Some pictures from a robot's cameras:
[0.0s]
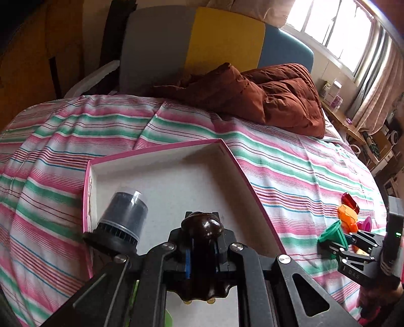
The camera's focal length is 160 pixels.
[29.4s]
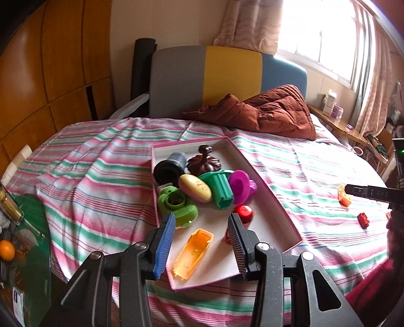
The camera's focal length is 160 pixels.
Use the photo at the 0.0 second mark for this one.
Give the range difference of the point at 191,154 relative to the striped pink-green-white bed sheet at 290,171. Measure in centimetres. -4.3 centimetres
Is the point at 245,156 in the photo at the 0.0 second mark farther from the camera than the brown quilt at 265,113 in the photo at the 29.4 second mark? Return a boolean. false
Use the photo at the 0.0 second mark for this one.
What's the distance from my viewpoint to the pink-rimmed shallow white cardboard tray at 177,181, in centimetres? 19.7 centimetres
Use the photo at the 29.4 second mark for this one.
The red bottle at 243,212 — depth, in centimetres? 16.6 centimetres
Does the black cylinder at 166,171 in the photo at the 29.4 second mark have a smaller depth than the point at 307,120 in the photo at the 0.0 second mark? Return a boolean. true
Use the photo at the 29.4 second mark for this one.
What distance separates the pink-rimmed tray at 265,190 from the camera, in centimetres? 25.8 centimetres
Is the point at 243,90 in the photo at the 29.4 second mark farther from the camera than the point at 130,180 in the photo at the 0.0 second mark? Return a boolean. true
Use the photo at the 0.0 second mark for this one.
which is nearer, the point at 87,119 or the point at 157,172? the point at 157,172
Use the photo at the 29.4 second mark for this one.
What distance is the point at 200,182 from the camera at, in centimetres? 22.2 centimetres
